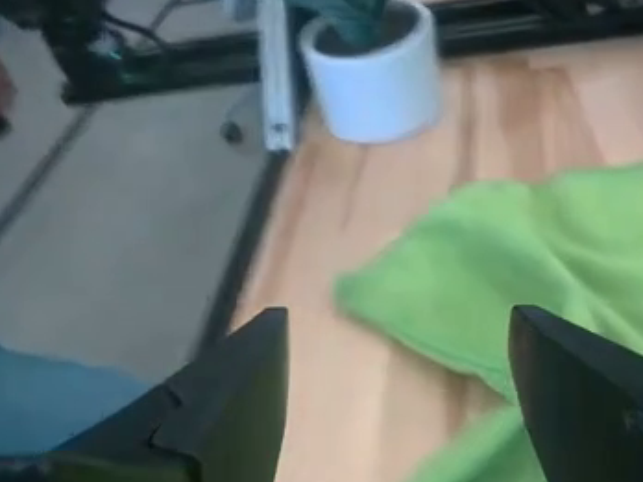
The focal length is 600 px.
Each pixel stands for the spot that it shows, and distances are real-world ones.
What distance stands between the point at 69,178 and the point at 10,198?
0.666 ft

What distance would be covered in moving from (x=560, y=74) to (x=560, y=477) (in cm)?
43.2

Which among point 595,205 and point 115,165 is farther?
point 115,165

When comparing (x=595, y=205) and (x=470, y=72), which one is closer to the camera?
(x=595, y=205)

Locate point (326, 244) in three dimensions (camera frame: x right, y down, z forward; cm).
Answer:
(0.4, 0.2, 39.7)

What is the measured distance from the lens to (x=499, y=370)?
29.8 cm

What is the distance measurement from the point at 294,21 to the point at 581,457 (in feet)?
1.480

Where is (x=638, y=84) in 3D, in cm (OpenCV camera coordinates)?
(23.1, -11.4, 42.5)

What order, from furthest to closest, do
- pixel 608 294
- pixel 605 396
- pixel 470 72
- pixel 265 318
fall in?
pixel 470 72, pixel 608 294, pixel 265 318, pixel 605 396

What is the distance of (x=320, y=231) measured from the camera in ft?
1.334

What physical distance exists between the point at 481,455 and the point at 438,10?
0.414 meters

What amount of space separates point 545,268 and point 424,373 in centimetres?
8.2

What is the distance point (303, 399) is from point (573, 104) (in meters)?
0.288

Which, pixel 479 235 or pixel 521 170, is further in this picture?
pixel 521 170

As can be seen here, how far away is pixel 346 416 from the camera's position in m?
0.307

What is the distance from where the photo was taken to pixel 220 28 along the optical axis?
2.041 feet

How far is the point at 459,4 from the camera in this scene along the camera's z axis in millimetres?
526

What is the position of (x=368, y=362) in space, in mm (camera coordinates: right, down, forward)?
(26, 66, 326)

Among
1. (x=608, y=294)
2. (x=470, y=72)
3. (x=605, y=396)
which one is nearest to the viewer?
(x=605, y=396)

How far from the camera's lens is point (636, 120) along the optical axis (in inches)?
15.73

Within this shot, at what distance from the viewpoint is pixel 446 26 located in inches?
20.24

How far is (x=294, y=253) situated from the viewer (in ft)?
1.309

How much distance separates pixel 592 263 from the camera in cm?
32.4
